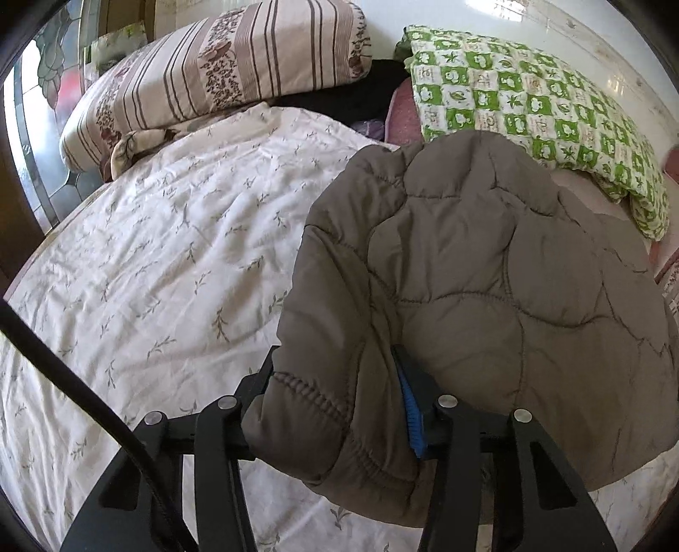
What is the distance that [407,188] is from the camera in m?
0.184

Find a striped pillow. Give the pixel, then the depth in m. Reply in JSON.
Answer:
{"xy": [221, 72], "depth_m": 0.312}

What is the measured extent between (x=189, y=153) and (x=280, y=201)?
237 millimetres

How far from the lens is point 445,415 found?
0.067m

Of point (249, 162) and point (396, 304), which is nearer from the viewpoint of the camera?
point (396, 304)

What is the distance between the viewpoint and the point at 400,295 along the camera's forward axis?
145 millimetres

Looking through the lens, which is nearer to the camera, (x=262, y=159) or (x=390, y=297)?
(x=390, y=297)

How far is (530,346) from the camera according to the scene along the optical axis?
0.113 metres

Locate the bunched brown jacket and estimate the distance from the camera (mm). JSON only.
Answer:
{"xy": [488, 276], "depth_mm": 136}

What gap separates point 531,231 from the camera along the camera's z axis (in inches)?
5.43

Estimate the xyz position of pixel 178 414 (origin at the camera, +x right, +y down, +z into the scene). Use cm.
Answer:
(-10.6, 8.7, 13.4)

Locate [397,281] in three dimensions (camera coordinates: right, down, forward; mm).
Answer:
(34, -1, 146)

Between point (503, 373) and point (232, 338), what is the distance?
6.98 inches

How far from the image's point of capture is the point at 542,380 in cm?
10.4

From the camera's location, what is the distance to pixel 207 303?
194mm

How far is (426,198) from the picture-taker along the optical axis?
0.174 m

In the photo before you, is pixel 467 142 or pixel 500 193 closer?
pixel 500 193

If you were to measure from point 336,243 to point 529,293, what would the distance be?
4.69 inches

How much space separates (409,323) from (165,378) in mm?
168
